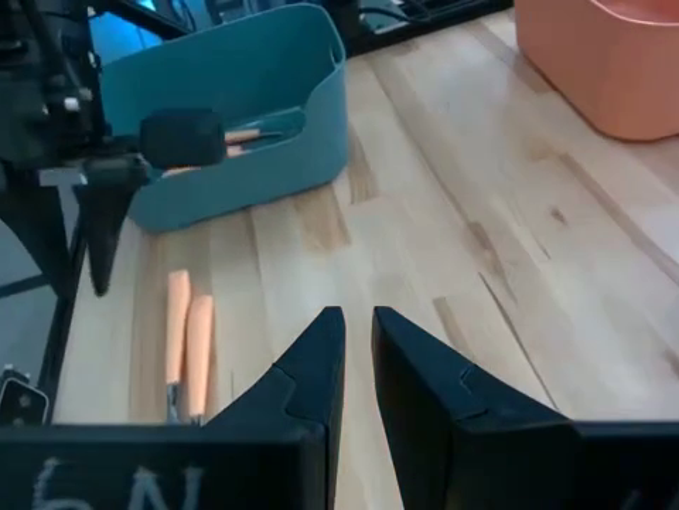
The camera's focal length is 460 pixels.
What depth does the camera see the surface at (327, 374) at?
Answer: 71 mm
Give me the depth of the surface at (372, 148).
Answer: 497 mm
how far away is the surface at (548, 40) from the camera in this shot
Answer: 470 mm
